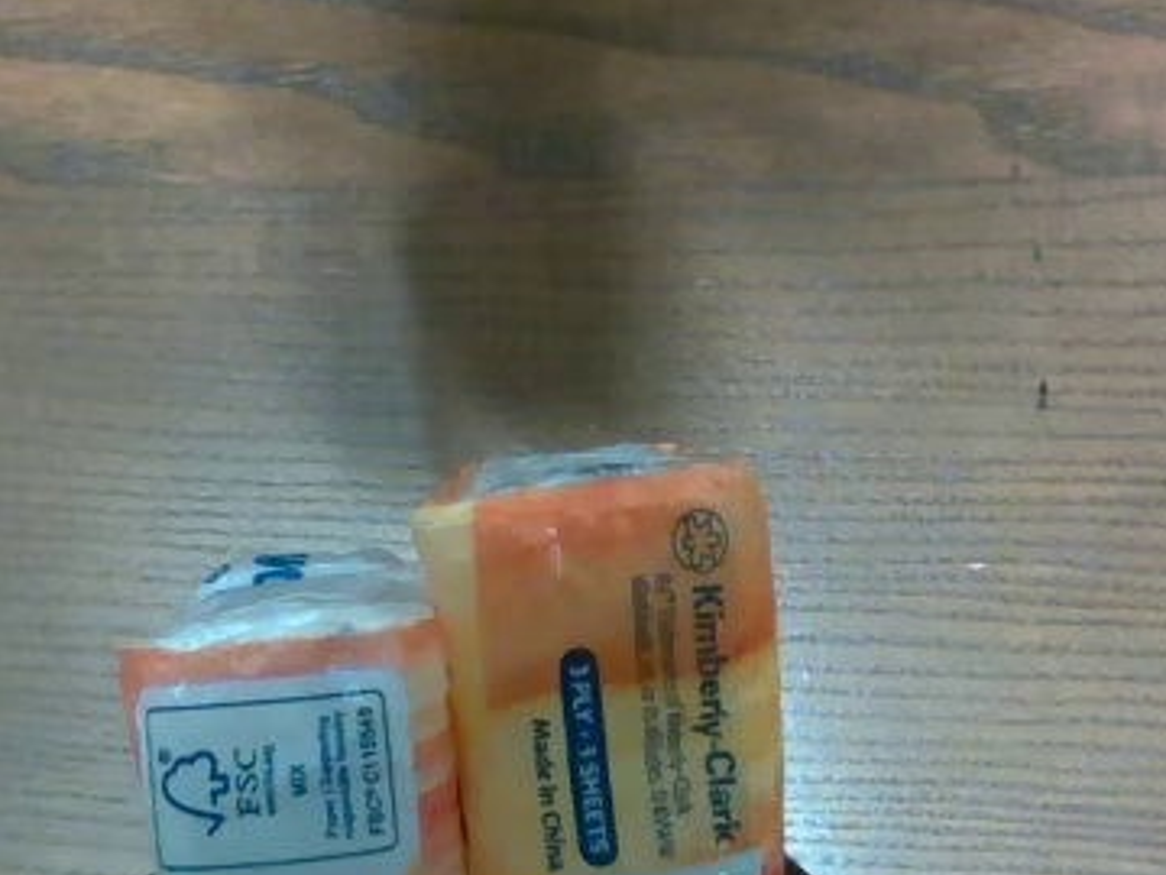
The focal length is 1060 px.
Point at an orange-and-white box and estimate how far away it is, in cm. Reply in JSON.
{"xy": [283, 695], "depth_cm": 7.0}
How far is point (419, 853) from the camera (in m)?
0.07
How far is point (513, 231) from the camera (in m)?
0.18
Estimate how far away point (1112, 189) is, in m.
0.17
